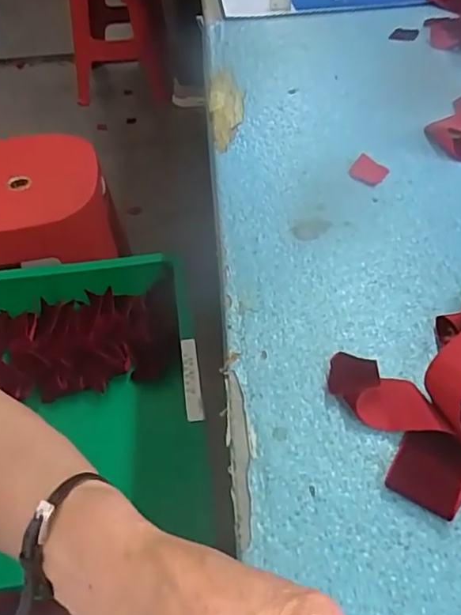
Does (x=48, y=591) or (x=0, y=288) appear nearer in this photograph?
(x=48, y=591)

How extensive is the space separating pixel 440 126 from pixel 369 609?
47.3cm

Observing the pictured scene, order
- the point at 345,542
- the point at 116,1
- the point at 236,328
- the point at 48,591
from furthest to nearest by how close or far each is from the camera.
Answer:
the point at 116,1 > the point at 236,328 > the point at 345,542 > the point at 48,591

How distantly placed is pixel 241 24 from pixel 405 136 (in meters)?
0.35

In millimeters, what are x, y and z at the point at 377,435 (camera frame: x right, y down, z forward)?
(91, 79, 350)

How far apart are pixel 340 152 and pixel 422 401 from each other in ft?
0.98

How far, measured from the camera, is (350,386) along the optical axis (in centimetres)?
36.7

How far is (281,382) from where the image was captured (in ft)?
1.23

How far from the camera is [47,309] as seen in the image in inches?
28.07

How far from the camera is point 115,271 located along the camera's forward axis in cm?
69.2

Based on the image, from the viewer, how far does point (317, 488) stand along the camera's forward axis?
1.080 ft

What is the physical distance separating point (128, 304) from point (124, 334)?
0.05m

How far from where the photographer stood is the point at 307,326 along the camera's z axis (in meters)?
0.41

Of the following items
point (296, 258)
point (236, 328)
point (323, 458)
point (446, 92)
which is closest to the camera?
point (323, 458)

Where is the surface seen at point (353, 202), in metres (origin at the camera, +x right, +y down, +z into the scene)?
(0.113, -0.097, 0.507)

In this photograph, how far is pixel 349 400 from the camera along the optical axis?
35.7cm

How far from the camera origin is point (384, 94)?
2.065ft

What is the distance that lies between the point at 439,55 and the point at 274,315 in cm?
49.3

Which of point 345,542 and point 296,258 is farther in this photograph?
point 296,258

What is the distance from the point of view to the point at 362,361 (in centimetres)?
38.8

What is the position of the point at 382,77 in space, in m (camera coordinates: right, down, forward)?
(0.183, -0.278, 0.657)

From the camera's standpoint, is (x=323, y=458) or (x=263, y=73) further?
(x=263, y=73)

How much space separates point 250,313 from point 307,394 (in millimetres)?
79
